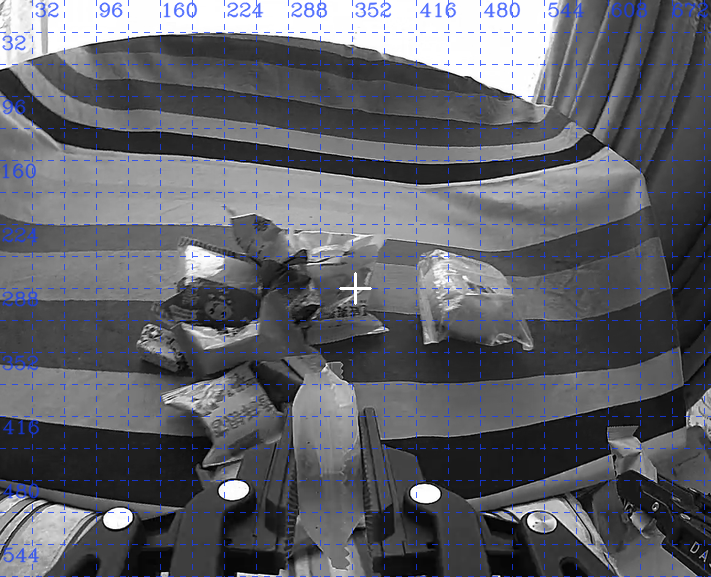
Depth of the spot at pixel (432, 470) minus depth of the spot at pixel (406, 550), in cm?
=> About 15 centimeters.
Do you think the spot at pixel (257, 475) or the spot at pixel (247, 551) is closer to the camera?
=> The spot at pixel (247, 551) is closer.
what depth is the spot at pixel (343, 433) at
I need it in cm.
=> Around 10 centimeters.
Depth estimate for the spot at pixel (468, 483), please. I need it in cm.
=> That's 21 centimeters.
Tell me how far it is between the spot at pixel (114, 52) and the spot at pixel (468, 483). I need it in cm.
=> My estimate is 72 centimeters.
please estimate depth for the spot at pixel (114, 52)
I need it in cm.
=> Looks like 43 centimeters.
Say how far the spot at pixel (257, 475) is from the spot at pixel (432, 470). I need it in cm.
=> 16 centimeters
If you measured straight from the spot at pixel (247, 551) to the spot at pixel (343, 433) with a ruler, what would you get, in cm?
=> 5 centimeters or so.
